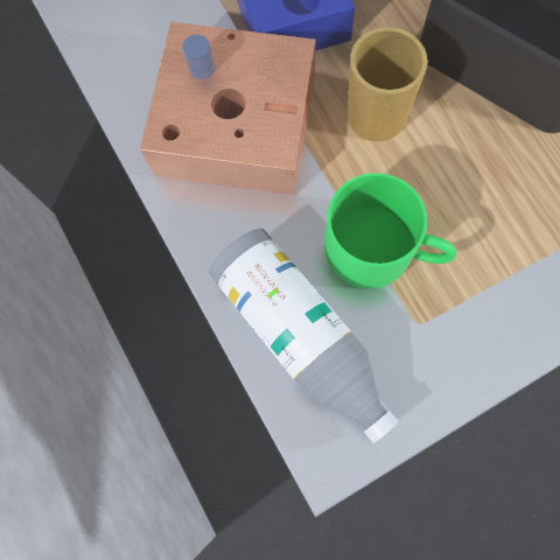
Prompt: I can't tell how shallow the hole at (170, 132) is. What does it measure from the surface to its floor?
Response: about 2.5 centimeters

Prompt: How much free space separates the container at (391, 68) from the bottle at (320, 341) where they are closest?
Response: about 15.6 centimeters

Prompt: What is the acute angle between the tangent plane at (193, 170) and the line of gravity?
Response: about 0°

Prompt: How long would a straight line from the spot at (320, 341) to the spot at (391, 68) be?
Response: about 30.1 centimeters

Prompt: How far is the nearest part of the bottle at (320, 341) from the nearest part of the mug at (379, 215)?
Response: about 3.3 centimeters

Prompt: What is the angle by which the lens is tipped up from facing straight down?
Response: about 15°

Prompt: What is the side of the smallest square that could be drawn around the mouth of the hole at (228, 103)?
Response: about 3.4 centimeters

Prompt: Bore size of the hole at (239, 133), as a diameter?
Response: about 1.0 centimeters

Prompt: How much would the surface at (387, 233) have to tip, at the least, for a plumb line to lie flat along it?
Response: about 90°

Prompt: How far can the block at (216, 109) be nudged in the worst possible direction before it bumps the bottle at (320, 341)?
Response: about 5.7 centimeters

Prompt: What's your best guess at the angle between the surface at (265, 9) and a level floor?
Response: about 0°

